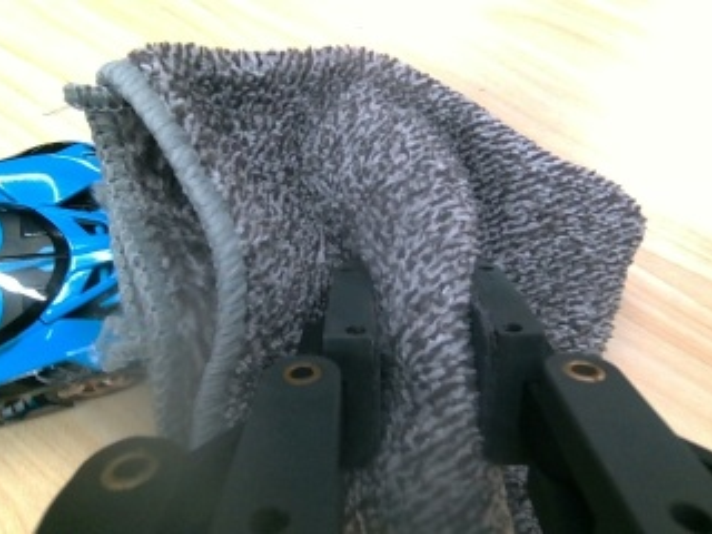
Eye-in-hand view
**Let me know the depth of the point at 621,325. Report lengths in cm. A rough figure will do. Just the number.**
14

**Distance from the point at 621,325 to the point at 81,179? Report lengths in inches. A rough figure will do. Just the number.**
6

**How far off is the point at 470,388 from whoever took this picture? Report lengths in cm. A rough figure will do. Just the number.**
8

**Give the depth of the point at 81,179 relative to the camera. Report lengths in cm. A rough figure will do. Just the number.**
13

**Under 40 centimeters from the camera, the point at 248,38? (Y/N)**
Y

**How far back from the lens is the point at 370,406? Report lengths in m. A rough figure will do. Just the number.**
0.07

